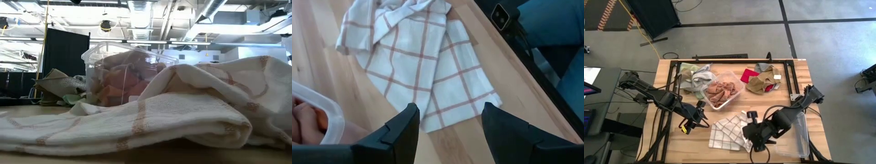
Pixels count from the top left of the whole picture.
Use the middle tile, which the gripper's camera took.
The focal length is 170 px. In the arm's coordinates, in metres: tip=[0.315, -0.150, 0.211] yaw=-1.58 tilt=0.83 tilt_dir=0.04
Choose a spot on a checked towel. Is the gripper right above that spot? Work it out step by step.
Checked towel: at (417, 55)
Spot straight below the gripper: (446, 148)
Offset right in the picture ≈ -0.056 m
Offset up in the picture ≈ 0.181 m
Picture right, in the arm's axes = (cos(yaw), sin(yaw)) = (cos(-1.58), sin(-1.58)) = (-0.009, -1.000)
Picture up, in the arm's axes = (-sin(yaw), cos(yaw)) = (1.000, -0.009)
Move = offset right * picture right + offset up * picture up = -0.056 * (-0.009, -1.000) + 0.181 * (1.000, -0.009) = (0.182, 0.054) m
New position = tip + move = (0.315, -0.150) + (0.182, 0.054) = (0.497, -0.096) m
Distance to move = sqrt(0.182^2 + 0.054^2) = 0.190 m
Lined up (within 0.02 m)? 0.190 >= 0.02, so no
